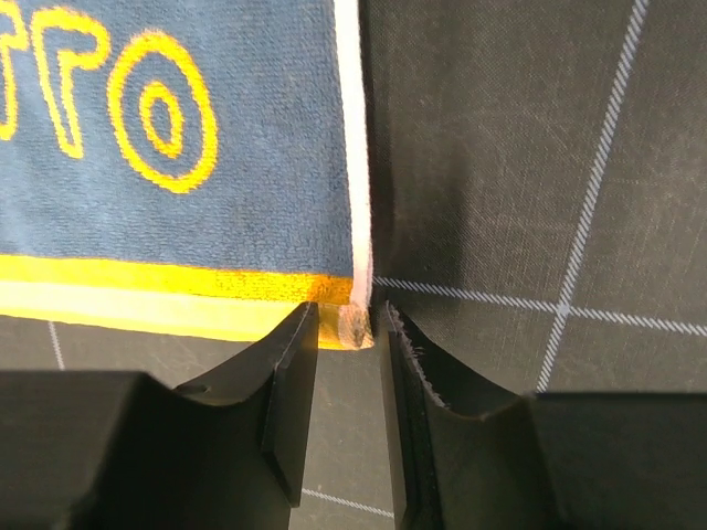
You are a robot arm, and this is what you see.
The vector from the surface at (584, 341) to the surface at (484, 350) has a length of 3.1 centimeters.
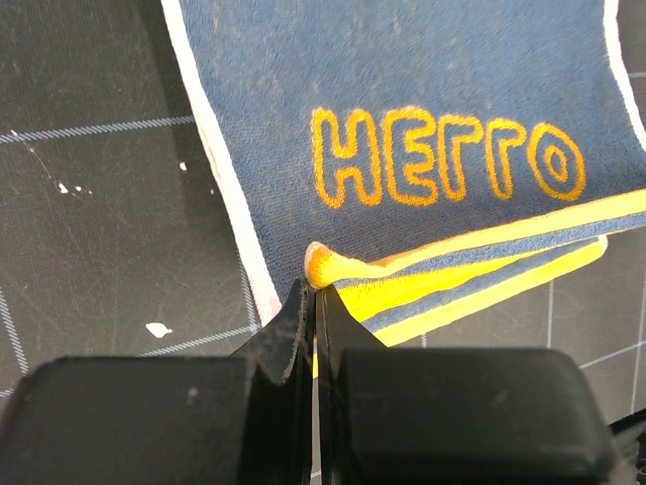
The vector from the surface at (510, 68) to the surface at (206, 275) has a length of 20.8 centimeters.
